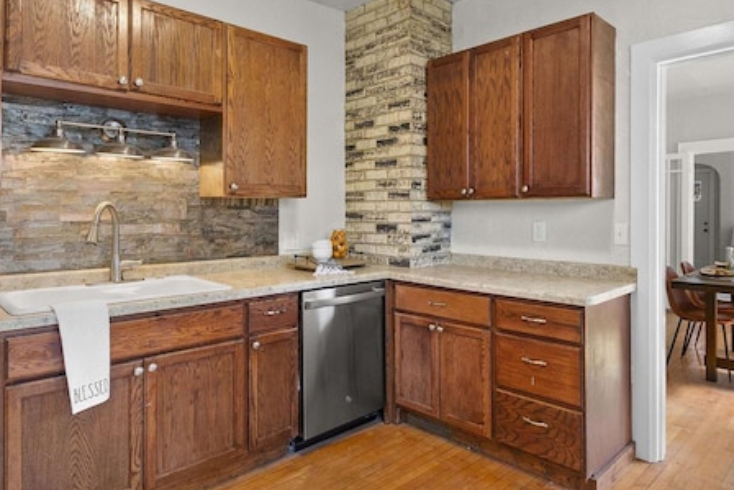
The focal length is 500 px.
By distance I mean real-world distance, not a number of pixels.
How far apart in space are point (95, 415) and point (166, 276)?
3.05 ft

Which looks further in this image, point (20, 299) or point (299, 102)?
point (299, 102)

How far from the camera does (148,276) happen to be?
9.14 ft

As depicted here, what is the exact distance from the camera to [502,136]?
110 inches

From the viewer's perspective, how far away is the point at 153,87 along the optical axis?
2484 millimetres

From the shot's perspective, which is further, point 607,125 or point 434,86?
point 434,86

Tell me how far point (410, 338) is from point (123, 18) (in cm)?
226

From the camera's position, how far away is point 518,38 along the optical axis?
105 inches

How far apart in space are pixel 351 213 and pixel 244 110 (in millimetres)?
1146

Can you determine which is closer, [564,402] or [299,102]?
[564,402]

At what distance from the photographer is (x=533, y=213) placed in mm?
3070

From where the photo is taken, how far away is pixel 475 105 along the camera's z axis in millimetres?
2927

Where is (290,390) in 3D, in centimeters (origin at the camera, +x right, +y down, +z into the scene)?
(-39, 75, 267)

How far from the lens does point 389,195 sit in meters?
3.33

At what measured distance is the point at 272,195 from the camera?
9.81ft

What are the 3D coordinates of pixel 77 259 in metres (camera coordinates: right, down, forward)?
(-1.47, 0.07, 2.61)

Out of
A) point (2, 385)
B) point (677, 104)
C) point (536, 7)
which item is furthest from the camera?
point (677, 104)

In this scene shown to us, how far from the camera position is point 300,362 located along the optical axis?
8.87ft

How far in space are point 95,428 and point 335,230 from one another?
195 centimetres

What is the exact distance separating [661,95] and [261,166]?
2.22m

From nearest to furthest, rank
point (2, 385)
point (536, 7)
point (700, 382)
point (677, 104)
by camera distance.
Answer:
point (2, 385) < point (536, 7) < point (700, 382) < point (677, 104)

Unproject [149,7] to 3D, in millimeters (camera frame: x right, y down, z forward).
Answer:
(-1082, -1193, 2460)

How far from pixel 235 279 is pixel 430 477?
56.5 inches
